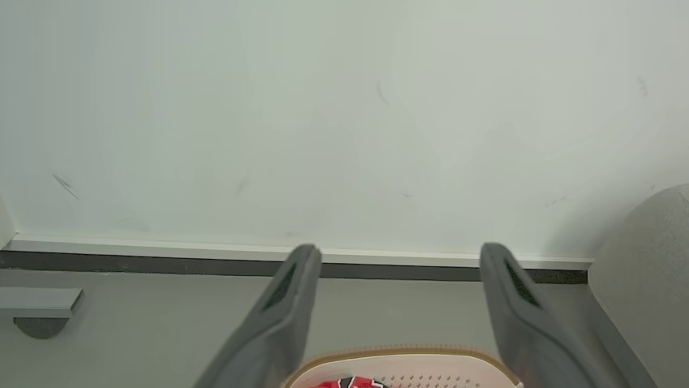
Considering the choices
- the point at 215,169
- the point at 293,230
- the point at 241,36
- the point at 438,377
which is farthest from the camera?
the point at 293,230

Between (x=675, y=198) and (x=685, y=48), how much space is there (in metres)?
0.239

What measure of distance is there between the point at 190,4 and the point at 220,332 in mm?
474

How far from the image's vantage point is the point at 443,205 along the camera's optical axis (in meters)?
0.702

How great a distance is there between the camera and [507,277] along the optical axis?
8.6 centimetres

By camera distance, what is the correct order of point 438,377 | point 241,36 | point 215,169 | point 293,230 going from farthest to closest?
point 293,230 > point 215,169 > point 241,36 > point 438,377

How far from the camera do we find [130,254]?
709mm

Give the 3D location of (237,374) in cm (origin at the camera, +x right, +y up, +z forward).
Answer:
(-1.9, -3.1, 6.8)

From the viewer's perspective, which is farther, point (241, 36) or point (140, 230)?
point (140, 230)

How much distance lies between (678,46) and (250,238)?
766 millimetres

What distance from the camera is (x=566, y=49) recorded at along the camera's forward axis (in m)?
0.564

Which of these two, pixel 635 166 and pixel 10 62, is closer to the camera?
pixel 10 62

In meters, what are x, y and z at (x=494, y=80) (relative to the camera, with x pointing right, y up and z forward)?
(0.226, 0.171, 0.587)

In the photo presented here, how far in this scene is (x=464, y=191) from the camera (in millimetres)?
688

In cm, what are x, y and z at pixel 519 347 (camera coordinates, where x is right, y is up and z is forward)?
(3.5, -3.1, 7.4)

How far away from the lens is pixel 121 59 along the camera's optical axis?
56.1cm

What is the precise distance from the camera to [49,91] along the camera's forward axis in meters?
0.579

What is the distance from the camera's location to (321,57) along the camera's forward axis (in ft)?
1.854

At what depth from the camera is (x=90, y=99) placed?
58.7cm

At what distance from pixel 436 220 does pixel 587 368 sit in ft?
2.198

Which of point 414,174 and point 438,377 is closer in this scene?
point 438,377

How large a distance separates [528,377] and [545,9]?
0.604 m

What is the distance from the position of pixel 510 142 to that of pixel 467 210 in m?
0.145
